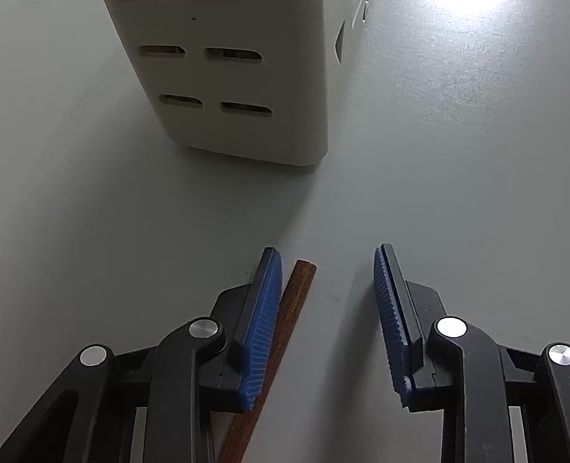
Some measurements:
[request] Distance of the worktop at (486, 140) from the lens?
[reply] I'd estimate 5.6 inches.
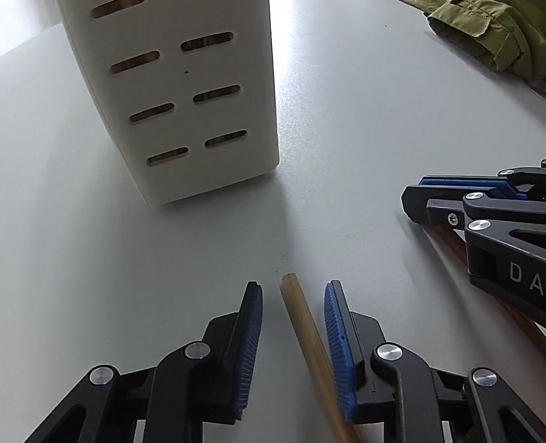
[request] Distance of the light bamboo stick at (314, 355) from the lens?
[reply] I'd estimate 4.4 inches.
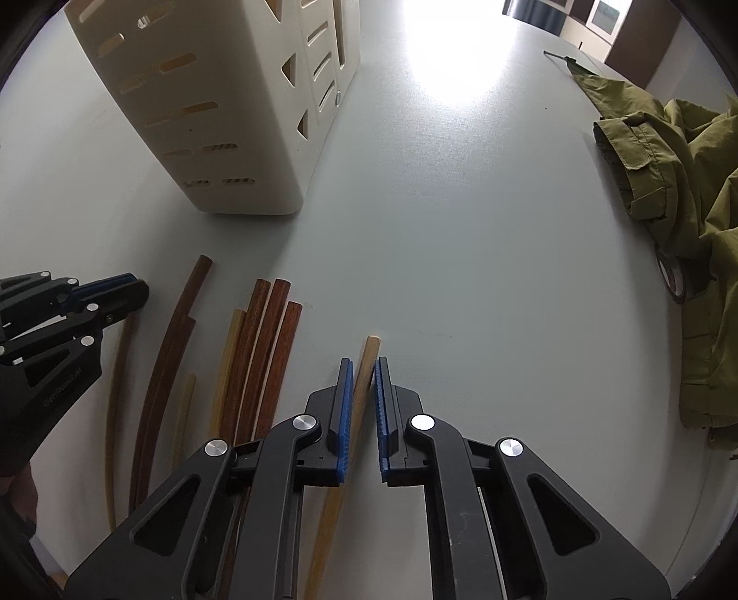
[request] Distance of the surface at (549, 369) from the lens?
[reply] I'd estimate 4.9 inches.
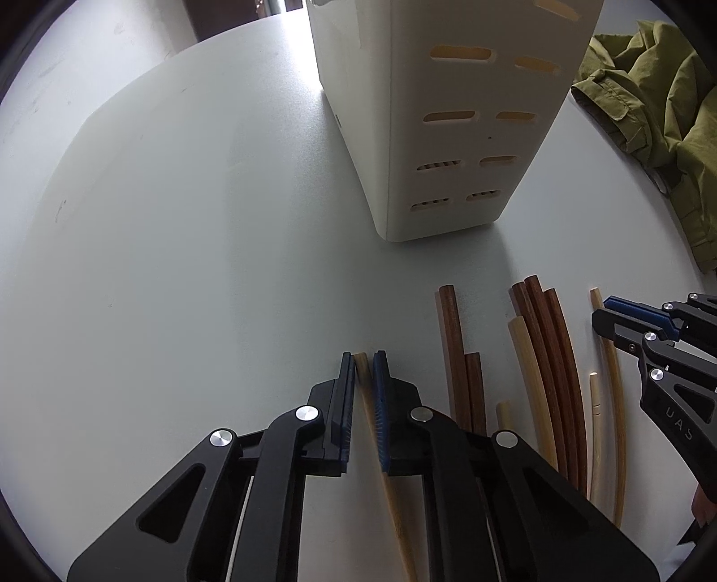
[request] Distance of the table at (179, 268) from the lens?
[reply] I'd estimate 5.6 inches.
